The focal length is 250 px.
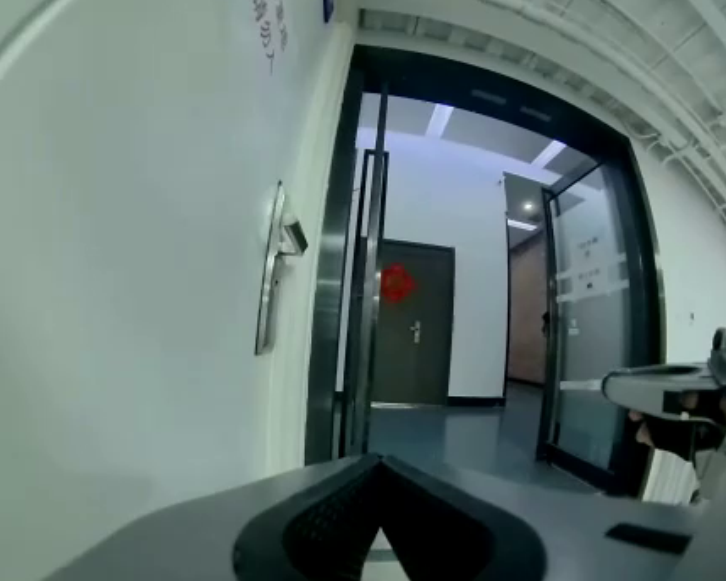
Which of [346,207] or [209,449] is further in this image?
[346,207]

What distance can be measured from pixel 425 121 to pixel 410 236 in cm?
198.8

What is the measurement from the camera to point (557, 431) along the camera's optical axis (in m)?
1.43

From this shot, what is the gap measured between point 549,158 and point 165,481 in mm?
5669

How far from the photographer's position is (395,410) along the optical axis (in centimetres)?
305.0

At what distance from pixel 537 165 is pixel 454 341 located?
148.01 inches

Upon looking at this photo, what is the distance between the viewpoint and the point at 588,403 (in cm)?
122.0

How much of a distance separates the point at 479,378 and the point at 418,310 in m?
1.34

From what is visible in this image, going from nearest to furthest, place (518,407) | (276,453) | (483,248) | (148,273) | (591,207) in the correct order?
1. (148,273)
2. (276,453)
3. (591,207)
4. (518,407)
5. (483,248)

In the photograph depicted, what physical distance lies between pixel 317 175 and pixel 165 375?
568 mm

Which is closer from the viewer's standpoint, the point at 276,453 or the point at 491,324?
the point at 276,453

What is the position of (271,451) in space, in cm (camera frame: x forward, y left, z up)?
(45.4, 19.7, -33.1)

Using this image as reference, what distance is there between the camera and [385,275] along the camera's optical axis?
3599 millimetres

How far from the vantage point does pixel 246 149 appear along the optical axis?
0.33 metres

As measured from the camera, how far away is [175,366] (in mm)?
212

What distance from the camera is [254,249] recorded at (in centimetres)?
39.9

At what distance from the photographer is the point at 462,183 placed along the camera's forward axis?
3.96 metres

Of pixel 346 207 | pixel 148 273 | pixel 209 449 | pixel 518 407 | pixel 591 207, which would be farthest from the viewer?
pixel 518 407

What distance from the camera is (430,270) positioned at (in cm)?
363.4

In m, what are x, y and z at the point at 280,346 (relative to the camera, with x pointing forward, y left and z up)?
(0.498, 0.170, -0.111)

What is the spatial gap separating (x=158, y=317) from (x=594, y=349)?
2.00 meters

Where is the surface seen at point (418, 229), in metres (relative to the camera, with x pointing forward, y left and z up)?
(3.766, -0.825, 0.924)
